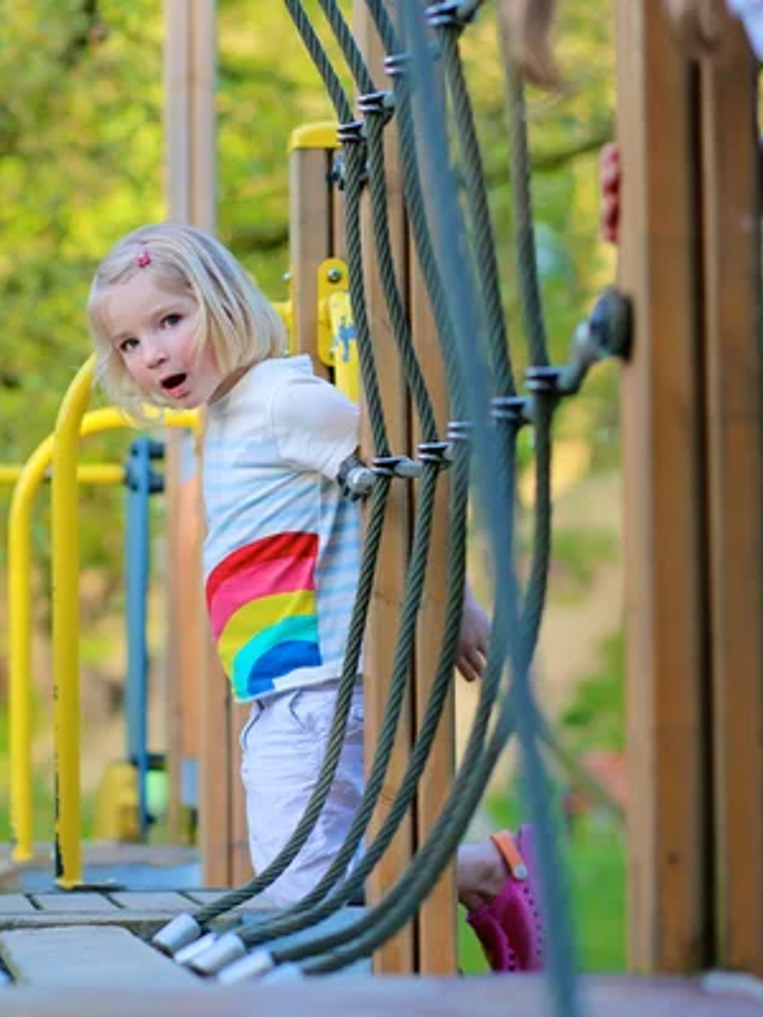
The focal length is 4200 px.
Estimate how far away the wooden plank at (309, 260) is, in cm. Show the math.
Opposite edges: (317, 145), (317, 372)
True size ~ 24.6 cm
Apparent size = 372 - 145 = 227 px
Distance from the camera = focal length * true size / apparent size = 4200 * 24.6 / 227 = 455.2 cm
